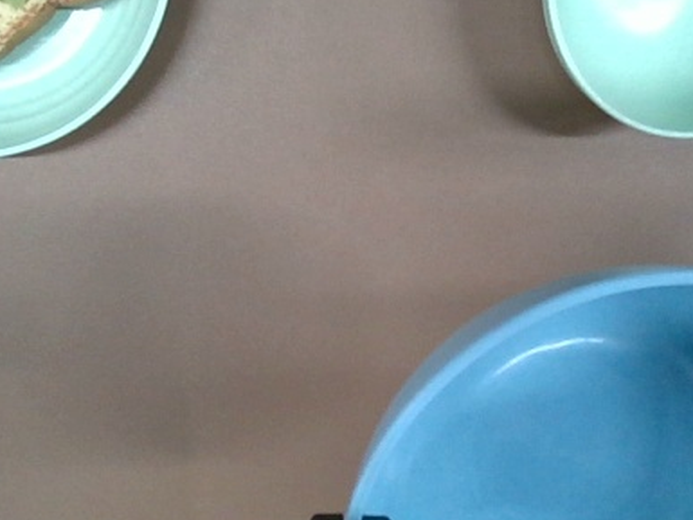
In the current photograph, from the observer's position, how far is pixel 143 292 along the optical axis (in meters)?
0.366

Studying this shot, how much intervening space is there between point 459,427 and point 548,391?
1.02 inches

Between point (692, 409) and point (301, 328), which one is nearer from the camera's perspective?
point (692, 409)

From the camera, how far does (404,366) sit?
1.250ft

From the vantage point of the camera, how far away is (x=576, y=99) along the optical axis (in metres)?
0.352

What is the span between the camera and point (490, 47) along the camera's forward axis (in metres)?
0.345

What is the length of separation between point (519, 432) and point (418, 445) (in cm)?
2.9

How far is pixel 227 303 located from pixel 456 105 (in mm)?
154

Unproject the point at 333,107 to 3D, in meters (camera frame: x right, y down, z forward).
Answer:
(-0.006, -0.074, 0.349)

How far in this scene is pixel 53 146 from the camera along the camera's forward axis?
348 mm

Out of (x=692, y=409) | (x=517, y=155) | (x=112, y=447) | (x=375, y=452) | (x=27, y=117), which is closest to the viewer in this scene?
(x=375, y=452)

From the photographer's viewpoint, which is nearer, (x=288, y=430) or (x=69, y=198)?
(x=69, y=198)

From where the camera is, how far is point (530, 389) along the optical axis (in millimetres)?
184

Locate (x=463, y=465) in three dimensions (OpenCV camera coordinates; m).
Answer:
(0.033, 0.057, 0.188)

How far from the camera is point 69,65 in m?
0.333

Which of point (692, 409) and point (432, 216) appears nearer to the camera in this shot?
point (692, 409)

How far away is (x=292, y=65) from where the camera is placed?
344 millimetres

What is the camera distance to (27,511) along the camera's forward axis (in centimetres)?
39.2

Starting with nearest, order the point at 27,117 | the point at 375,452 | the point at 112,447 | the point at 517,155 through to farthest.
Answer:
the point at 375,452
the point at 27,117
the point at 517,155
the point at 112,447

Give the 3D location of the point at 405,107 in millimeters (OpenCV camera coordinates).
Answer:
(30, -75, 350)

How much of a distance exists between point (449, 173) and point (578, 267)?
8.8 cm

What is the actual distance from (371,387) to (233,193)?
5.03 inches

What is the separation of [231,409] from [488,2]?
247 mm
